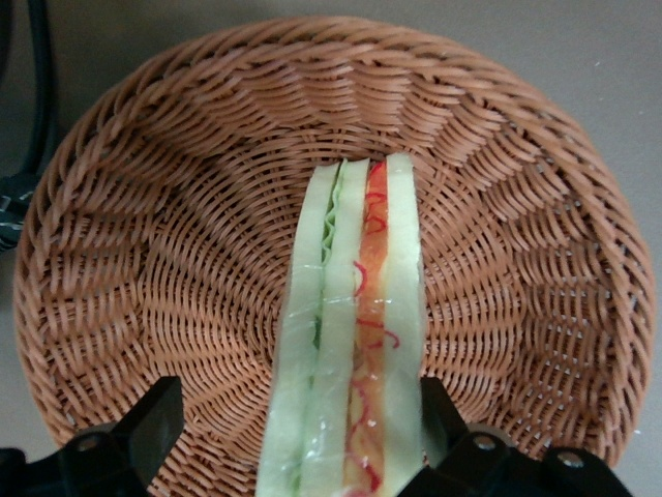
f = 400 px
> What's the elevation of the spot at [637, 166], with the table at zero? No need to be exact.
0 inches
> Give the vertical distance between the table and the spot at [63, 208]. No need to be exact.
2 inches
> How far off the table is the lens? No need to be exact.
9 inches
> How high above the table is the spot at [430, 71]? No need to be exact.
2 inches
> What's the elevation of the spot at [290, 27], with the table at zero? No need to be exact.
2 inches
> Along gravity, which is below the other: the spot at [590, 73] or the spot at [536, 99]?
The spot at [590, 73]
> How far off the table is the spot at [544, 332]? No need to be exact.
1 inch
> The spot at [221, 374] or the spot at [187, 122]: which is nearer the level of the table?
The spot at [221, 374]
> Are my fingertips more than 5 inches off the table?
No
